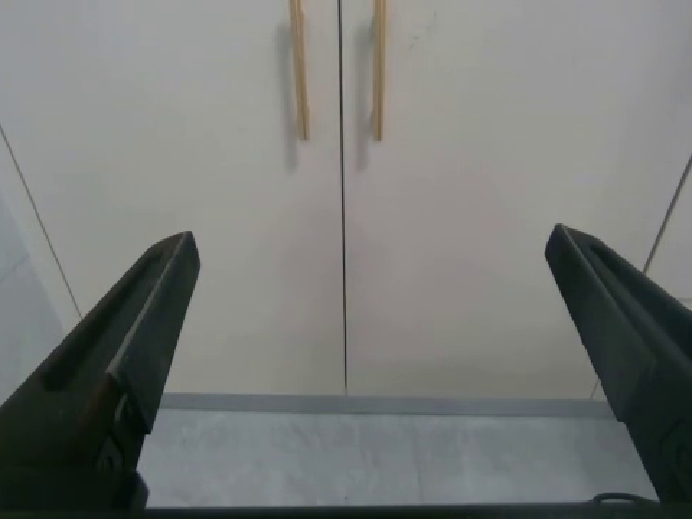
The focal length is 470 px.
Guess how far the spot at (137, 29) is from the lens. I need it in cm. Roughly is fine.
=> 46 centimeters.
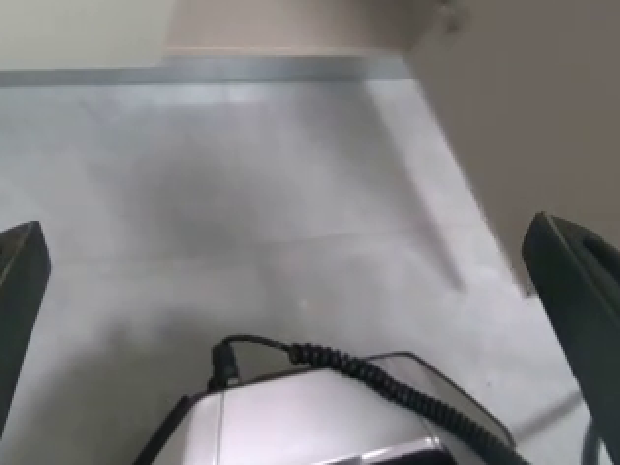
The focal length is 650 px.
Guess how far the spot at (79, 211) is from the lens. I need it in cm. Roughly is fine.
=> 81 centimeters.
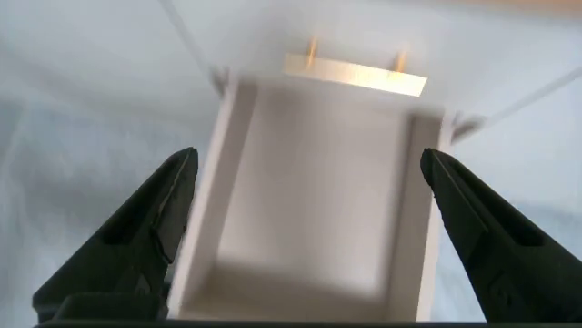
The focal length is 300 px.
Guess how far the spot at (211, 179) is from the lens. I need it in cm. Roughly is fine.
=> 46 centimeters.
